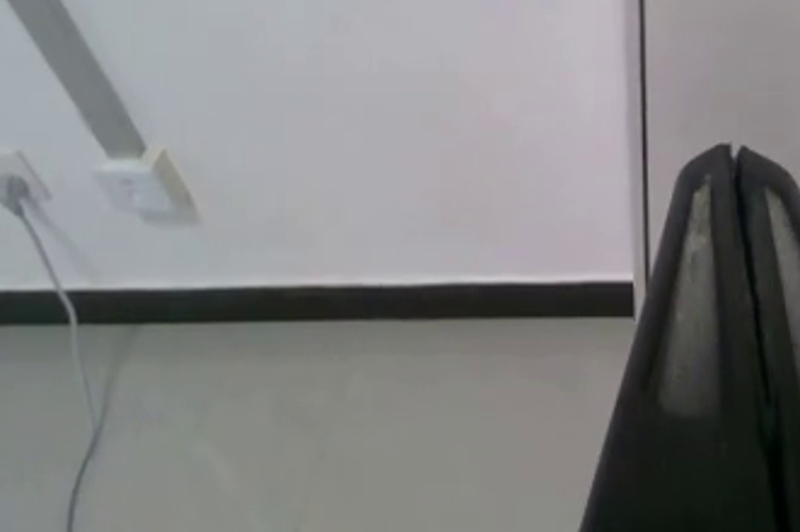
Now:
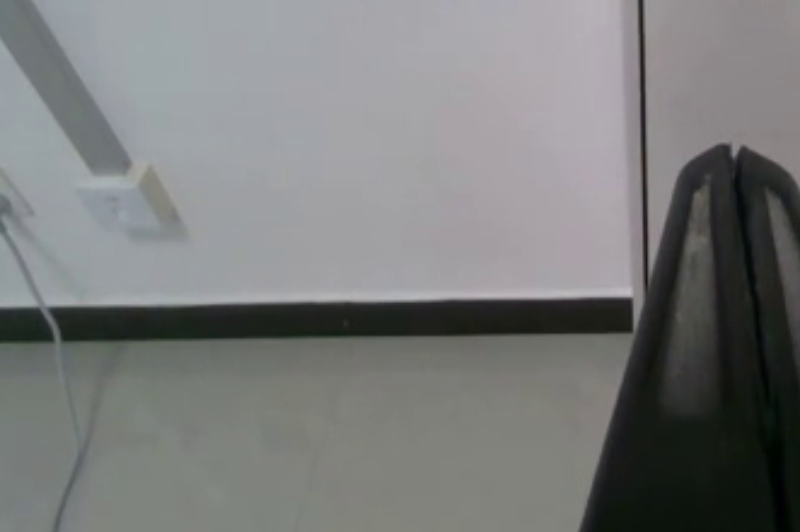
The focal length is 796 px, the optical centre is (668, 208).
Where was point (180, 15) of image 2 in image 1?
[195, 2]
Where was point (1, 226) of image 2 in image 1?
[19, 209]
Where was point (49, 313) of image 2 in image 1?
[65, 295]
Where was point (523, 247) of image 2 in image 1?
[527, 232]
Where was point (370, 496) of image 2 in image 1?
[378, 474]
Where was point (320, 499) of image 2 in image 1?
[328, 477]
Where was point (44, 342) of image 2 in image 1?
[60, 324]
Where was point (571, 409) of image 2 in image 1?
[574, 391]
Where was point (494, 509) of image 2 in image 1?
[498, 486]
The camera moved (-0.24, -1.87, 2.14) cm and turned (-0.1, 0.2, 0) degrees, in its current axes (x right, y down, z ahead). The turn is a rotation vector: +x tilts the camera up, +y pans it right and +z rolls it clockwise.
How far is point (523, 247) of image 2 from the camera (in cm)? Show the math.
Same point in image 1: (527, 232)
Lens distortion: small
Corrected for the turn = (527, 232) rotated by (0.1, -0.2, 0) degrees = (524, 231)
Shift in y = 231 - 247 = -16 px
Pixels from centre = 231 - 208 = 23 px
Depth = (focal length * move down - pixels from centre * move ahead) / shift = (796 * (-1.87) - 23 * 2.14) / (-16) = (-1488.52 - 49.22) / (-16) = -1537.74 / (-16) = 96.1 cm
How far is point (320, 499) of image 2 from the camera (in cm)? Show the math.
Same point in image 1: (328, 477)
Lens distortion: small
Corrected for the turn = (328, 477) rotated by (0.1, -0.2, 0) degrees = (325, 476)
Shift in y = 476 - 499 = -23 px
Pixels from centre = 476 - 208 = 268 px
Depth = (focal length * move down - pixels from centre * move ahead) / shift = (796 * (-1.87) - 268 * 2.14) / (-23) = (-1488.52 - 573.52) / (-23) = -2062.04 / (-23) = 89.7 cm
